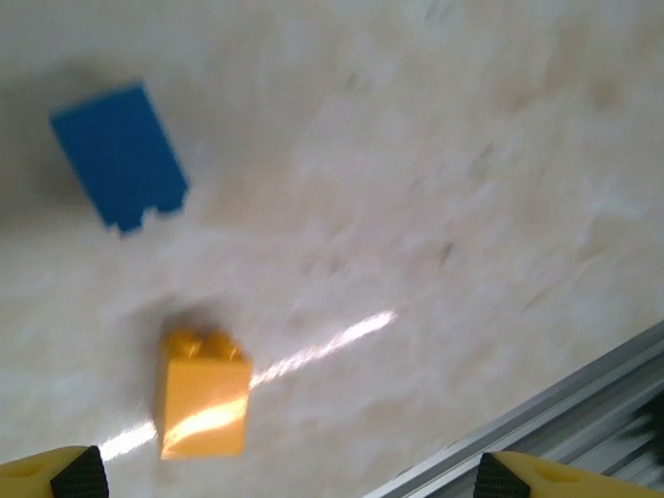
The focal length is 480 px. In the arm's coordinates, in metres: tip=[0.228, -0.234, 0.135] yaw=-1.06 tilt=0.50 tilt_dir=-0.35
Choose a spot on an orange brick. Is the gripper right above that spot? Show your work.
Orange brick: at (203, 395)
Going straight down, the gripper lands at: (195, 359)
Gap right in the picture ≈ 0.002 m
Gap up in the picture ≈ -0.014 m
Picture right, in the arm's axes = (cos(yaw), sin(yaw)) = (cos(-1.06), sin(-1.06)) = (0.489, -0.872)
Picture up, in the arm's axes = (-sin(yaw), cos(yaw)) = (0.872, 0.489)
Move = gap right * picture right + gap up * picture up = 0.002 * (0.489, -0.872) + (-0.014) * (0.872, 0.489) = (-0.011, -0.009) m
New position = tip + move = (0.228, -0.234) + (-0.011, -0.009) = (0.217, -0.243) m
Distance to move = sqrt((-0.011)^2 + (-0.009)^2) = 0.014 m
Lined up (within 0.02 m)? 0.014 < 0.02, so yes
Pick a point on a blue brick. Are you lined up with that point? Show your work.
Blue brick: at (121, 156)
Going straight down, the gripper lands at: (195, 359)
Gap right in the picture ≈ -0.023 m
Gap up in the picture ≈ 0.071 m
Picture right, in the arm's axes = (cos(yaw), sin(yaw)) = (cos(-1.06), sin(-1.06)) = (0.489, -0.872)
Picture up, in the arm's axes = (-sin(yaw), cos(yaw)) = (0.872, 0.489)
Move = gap right * picture right + gap up * picture up = -0.023 * (0.489, -0.872) + 0.071 * (0.872, 0.489) = (0.051, 0.055) m
New position = tip + move = (0.228, -0.234) + (0.051, 0.055) = (0.279, -0.179) m
Distance to move = sqrt(0.051^2 + 0.055^2) = 0.075 m
Lined up (within 0.02 m)? 0.075 >= 0.02, so no
